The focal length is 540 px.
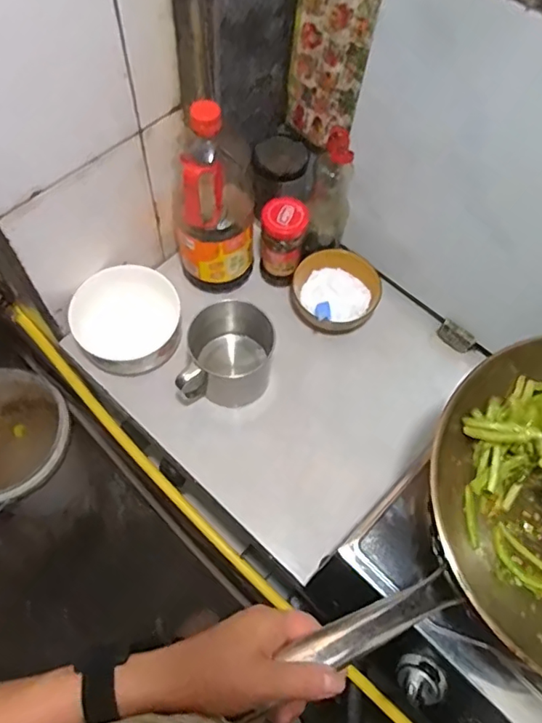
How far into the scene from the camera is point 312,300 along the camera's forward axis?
2.687 ft

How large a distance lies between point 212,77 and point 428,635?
2.229ft

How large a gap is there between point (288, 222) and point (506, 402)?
372mm

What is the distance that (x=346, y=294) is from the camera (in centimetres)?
81.3

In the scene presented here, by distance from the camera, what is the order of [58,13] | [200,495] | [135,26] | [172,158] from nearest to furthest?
[58,13] < [135,26] < [172,158] < [200,495]

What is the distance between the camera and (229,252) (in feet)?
2.47

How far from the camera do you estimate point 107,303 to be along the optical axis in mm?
725

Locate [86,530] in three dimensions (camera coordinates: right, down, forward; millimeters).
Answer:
(-481, 440, 1415)

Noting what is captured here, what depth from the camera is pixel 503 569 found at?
53.3 centimetres

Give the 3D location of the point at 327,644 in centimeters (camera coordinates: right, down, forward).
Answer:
(4.3, 21.4, 41.2)

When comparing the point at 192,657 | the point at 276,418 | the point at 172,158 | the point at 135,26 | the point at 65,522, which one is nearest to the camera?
the point at 192,657

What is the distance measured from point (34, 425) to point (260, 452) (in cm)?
87.2

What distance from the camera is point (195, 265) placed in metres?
0.79

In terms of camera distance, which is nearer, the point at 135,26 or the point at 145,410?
the point at 135,26

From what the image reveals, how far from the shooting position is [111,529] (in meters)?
1.43

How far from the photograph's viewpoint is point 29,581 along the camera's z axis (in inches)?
54.73

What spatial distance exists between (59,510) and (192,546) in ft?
1.50

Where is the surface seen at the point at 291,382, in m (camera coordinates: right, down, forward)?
(0.030, 0.030, 0.796)

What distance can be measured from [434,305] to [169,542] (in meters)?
0.97

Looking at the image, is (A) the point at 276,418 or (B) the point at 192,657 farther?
(A) the point at 276,418

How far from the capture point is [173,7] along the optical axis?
57.5cm

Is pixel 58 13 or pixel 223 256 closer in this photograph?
pixel 58 13

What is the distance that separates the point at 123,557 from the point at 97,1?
1275mm
